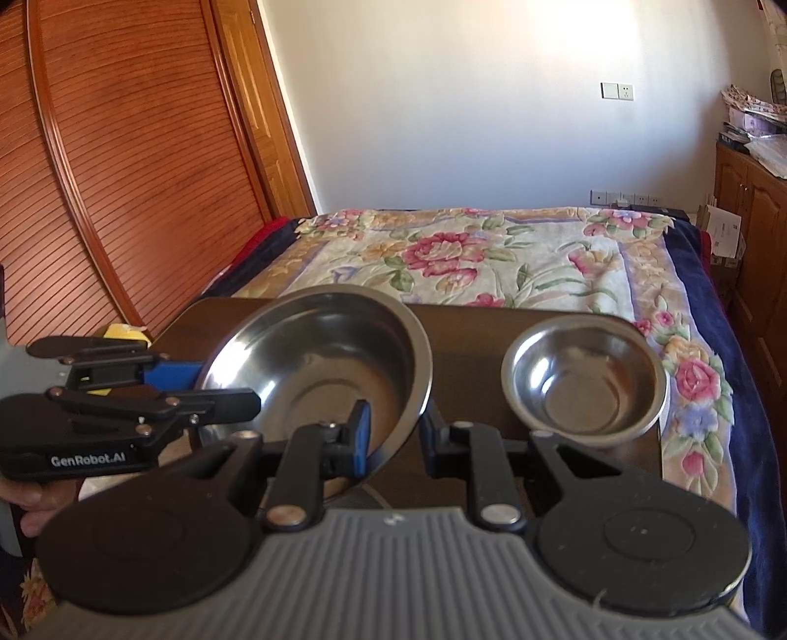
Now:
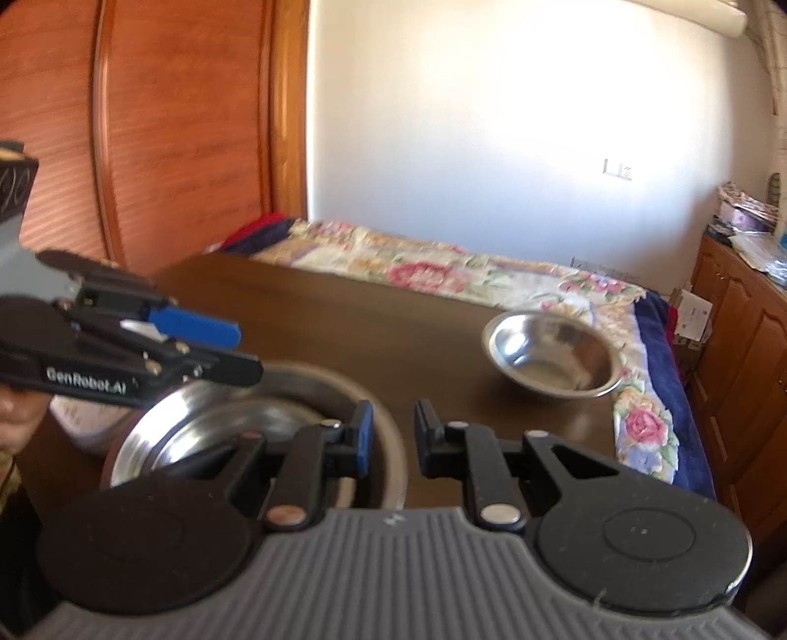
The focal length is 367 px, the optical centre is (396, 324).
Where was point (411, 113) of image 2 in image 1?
[390, 80]
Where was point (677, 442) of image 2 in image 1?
[730, 390]
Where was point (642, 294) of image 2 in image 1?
[670, 223]
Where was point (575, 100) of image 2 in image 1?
[554, 29]
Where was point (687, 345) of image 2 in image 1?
[723, 264]
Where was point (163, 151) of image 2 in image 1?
[143, 196]
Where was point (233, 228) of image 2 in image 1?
[238, 246]
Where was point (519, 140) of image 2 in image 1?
[507, 81]
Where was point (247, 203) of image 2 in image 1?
[245, 217]
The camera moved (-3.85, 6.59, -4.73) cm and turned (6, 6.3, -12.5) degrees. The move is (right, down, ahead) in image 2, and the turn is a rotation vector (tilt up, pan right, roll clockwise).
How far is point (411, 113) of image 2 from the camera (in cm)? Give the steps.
Match in image 1: (390, 80)
Lens distortion: too large to triangulate
Depth ~ 183.2 cm
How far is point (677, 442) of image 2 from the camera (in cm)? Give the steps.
Match in image 1: (730, 390)
Lens distortion: too large to triangulate
Depth ~ 55.4 cm
